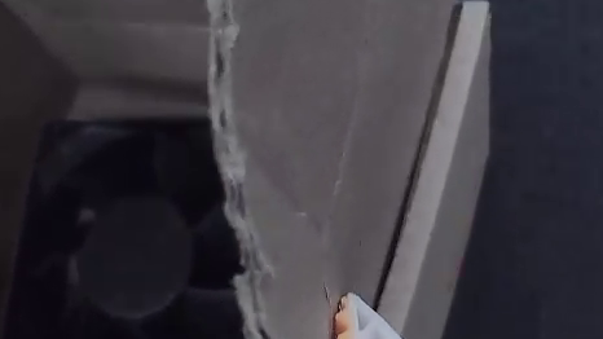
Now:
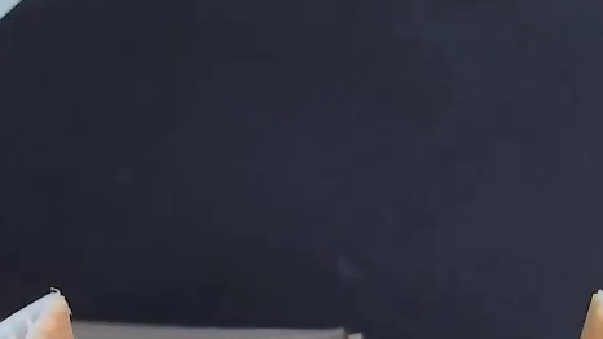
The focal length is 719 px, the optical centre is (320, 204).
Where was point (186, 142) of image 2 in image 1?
out of view
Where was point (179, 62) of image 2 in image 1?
out of view
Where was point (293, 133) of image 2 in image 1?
out of view
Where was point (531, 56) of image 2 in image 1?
out of view
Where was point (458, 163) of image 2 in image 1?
out of view
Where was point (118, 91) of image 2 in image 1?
out of view
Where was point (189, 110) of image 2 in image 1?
out of view
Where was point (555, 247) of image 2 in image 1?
out of view
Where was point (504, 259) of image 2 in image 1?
out of view
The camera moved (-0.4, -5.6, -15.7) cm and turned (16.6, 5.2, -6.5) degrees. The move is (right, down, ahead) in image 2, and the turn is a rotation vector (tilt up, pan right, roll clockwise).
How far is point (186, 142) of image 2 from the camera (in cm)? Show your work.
In image 1: out of view, so can't triangulate
Depth by eye ~ 54.4 cm
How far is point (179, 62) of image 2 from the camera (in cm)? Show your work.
In image 1: out of view, so can't triangulate
Depth by eye ~ 60.7 cm
